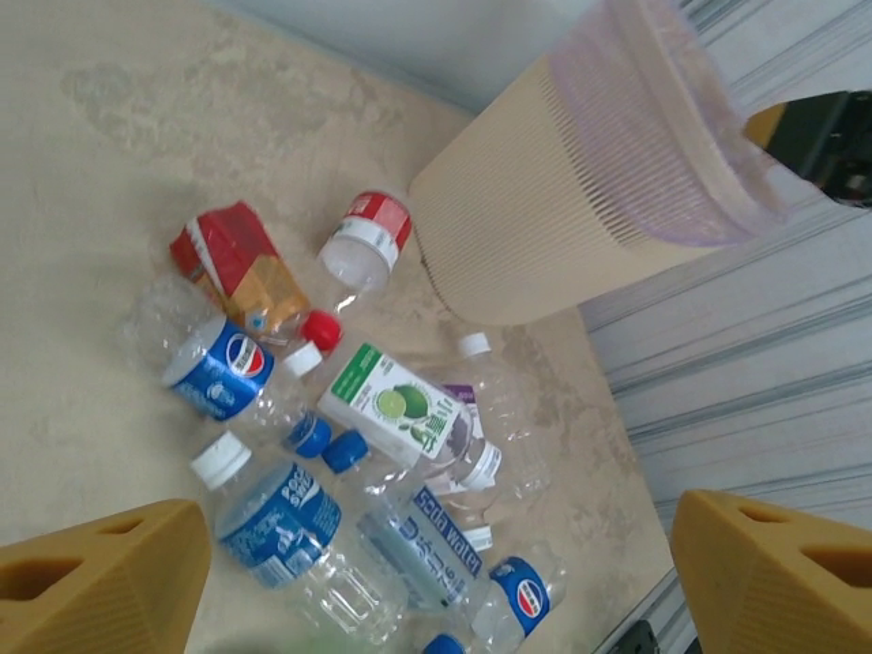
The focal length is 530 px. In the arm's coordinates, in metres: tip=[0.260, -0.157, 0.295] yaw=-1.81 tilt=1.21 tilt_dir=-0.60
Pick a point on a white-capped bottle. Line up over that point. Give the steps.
White-capped bottle: at (277, 521)
Spot straight below the gripper: (50, 623)
Gap right in the picture ≈ 0.083 m
Gap up in the picture ≈ 0.054 m
Picture right, in the arm's axes = (cos(yaw), sin(yaw)) = (cos(-1.81), sin(-1.81)) = (-0.237, -0.972)
Picture up, in the arm's axes = (-sin(yaw), cos(yaw)) = (0.972, -0.237)
Move = gap right · picture right + gap up · picture up = 0.083 · (-0.237, -0.972) + 0.054 · (0.972, -0.237) = (0.033, -0.093) m
Goal = tip + move = (0.260, -0.157) + (0.033, -0.093) = (0.293, -0.250) m
Length of the move = √(0.033² + (-0.093)²) = 0.099 m
Lined up already (within 0.02 m)? 0.099 ≥ 0.02, so no
